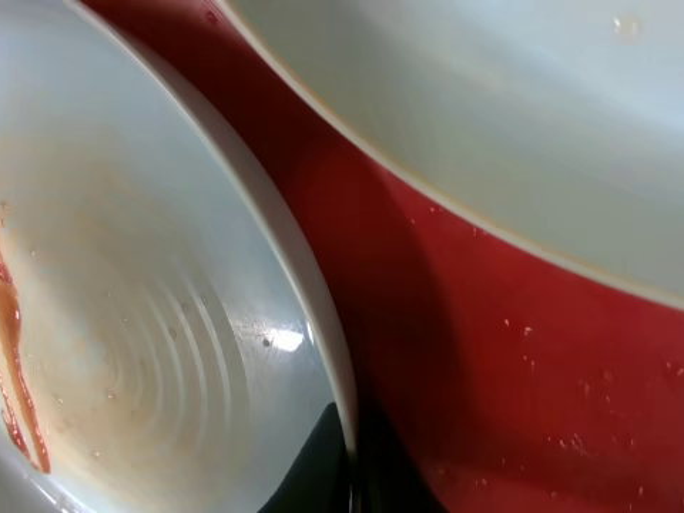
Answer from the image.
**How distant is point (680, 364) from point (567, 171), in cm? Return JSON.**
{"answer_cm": 3.6}

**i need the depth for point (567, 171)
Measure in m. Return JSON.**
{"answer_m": 0.065}

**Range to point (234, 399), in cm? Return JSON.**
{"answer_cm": 11.0}

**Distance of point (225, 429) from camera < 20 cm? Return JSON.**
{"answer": true}

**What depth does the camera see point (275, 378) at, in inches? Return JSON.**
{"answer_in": 4.0}

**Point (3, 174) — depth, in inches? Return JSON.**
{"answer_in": 4.8}

